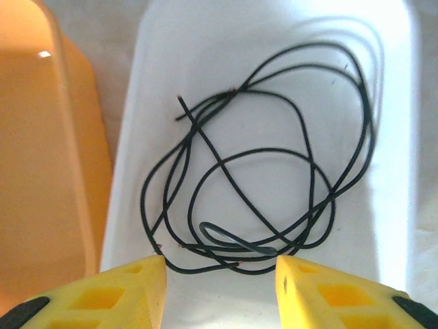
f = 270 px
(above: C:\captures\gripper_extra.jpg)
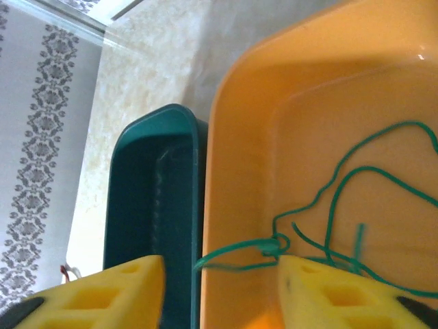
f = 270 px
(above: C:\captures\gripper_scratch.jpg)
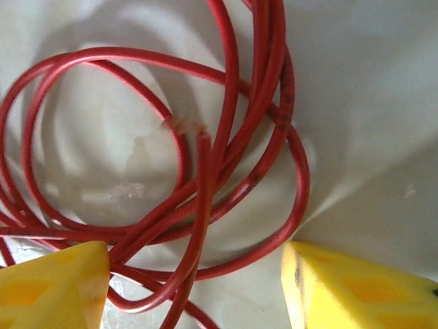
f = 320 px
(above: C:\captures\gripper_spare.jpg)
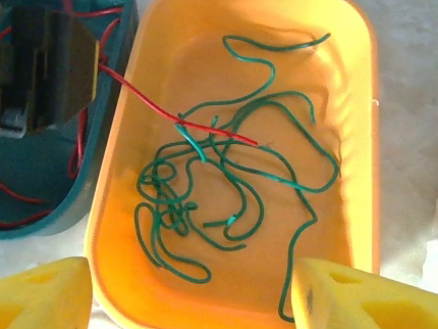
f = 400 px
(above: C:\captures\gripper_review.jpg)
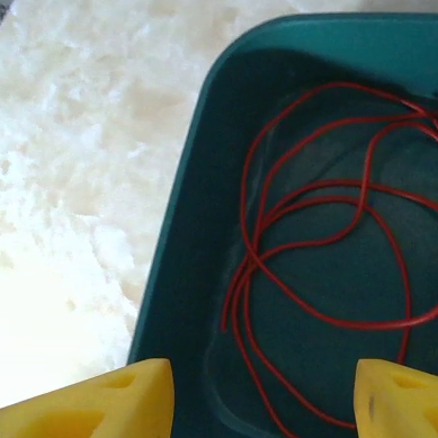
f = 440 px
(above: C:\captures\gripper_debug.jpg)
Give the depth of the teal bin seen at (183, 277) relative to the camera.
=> 25.4 cm.
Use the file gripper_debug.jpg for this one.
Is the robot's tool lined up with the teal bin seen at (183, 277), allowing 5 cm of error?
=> No.
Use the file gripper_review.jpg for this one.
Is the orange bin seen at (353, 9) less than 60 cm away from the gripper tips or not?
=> Yes.
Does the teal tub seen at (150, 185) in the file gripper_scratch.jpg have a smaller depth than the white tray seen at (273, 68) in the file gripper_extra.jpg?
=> No.
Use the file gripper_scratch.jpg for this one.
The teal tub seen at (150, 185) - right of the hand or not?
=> No.
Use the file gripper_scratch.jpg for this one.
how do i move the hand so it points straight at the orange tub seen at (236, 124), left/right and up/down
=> Right by 1.4 cm, up by 1.0 cm.
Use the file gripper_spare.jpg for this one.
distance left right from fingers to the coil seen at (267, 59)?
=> Right by 1.6 cm.
